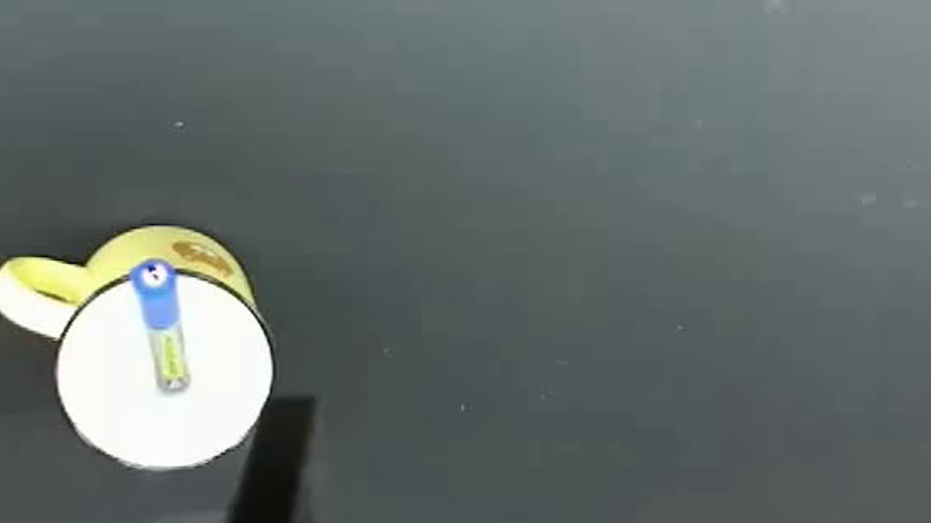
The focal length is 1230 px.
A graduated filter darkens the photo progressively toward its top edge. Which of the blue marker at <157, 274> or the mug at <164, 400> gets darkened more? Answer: The blue marker.
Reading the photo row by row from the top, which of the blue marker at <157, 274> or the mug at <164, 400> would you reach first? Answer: The blue marker.
